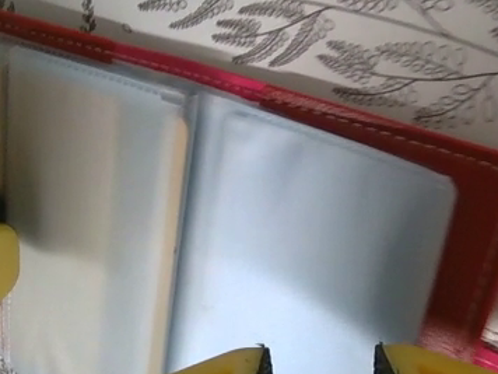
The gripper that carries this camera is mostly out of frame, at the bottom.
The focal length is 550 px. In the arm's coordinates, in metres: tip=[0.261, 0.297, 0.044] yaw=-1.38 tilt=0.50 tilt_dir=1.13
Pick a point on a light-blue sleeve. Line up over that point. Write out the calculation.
Light-blue sleeve: at (314, 247)
Spot straight below the gripper: (366, 319)
Gap right in the image ≈ -0.011 m
Gap up in the image ≈ 0.014 m
Image right, in the arm's axes = (cos(yaw), sin(yaw)) = (cos(-1.38), sin(-1.38)) = (0.190, -0.982)
Image up, in the arm's axes = (-sin(yaw), cos(yaw)) = (0.982, 0.190)
Move = gap right · image right + gap up · image up = -0.011 · (0.190, -0.982) + 0.014 · (0.982, 0.190) = (0.012, 0.013) m
Target = tip + move = (0.261, 0.297) + (0.012, 0.013) = (0.273, 0.310) m
Distance to move = √(0.012² + 0.013²) = 0.018 m
Already lined up (within 0.02 m)? 0.018 < 0.02, so yes
